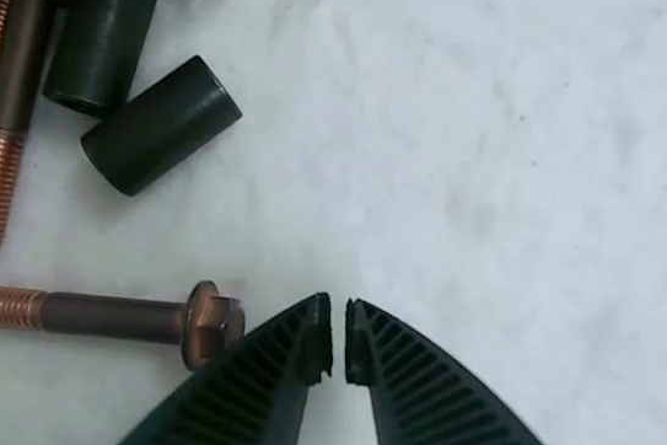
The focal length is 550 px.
Q1. Along its longest axis, how long is the sleeves?
A1. 1.4 inches

